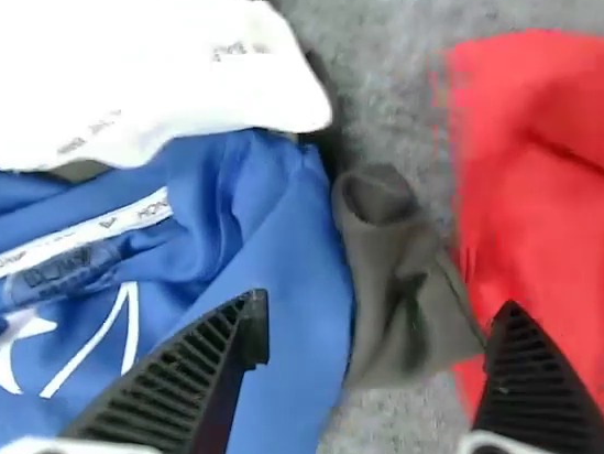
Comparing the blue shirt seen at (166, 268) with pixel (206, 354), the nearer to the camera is pixel (206, 354).
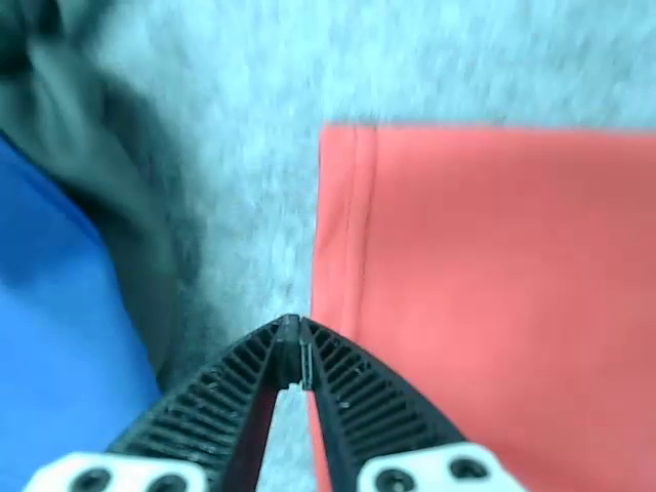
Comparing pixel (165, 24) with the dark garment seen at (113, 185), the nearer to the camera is the dark garment seen at (113, 185).
